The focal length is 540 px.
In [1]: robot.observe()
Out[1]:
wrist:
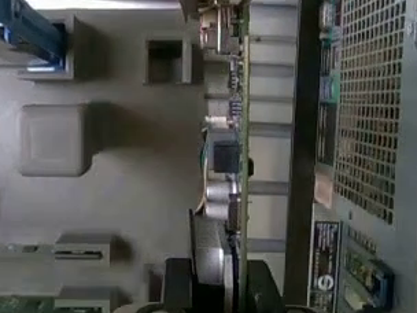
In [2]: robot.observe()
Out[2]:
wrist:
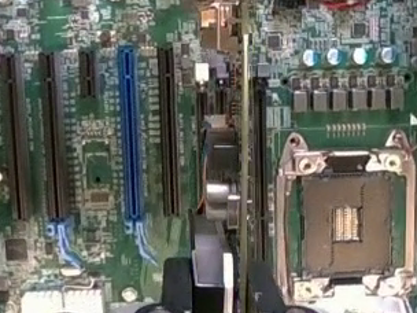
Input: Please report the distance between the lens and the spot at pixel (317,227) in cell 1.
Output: The spot at pixel (317,227) in cell 1 is at a depth of 357 mm.
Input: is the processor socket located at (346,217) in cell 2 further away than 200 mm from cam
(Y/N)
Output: Y
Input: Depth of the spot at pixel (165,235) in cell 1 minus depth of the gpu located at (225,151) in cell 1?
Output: With the gpu located at (225,151) in cell 1 set to zero depth, the spot at pixel (165,235) in cell 1 sits at 214 mm.
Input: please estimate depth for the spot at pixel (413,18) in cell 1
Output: The distance from the camera to the spot at pixel (413,18) in cell 1 comes out to 212 mm.
